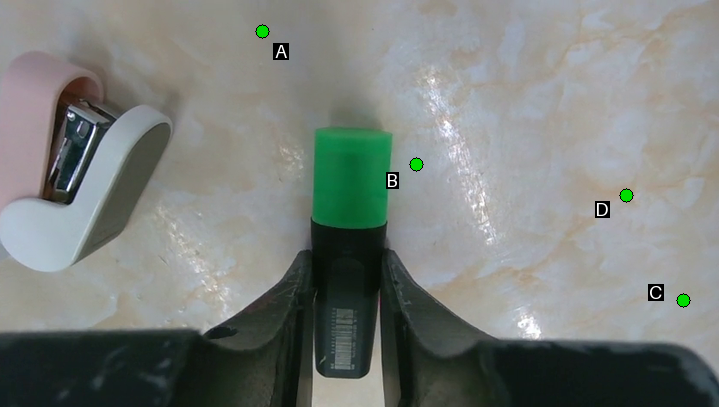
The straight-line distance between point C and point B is 5.2in.
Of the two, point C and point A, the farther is point C.
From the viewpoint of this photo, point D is 5.6in away.
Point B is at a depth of 5.5in.
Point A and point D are 5.8in apart.
